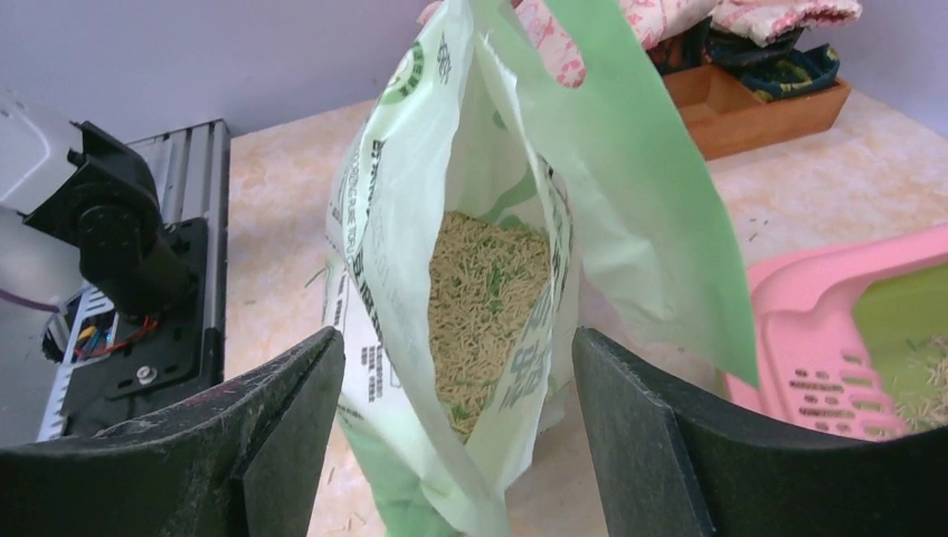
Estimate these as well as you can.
the litter box near <847, 301> left/right of gripper: right
remaining stroke from the fingertips to the litter box near <847, 301> (millimetres): 70
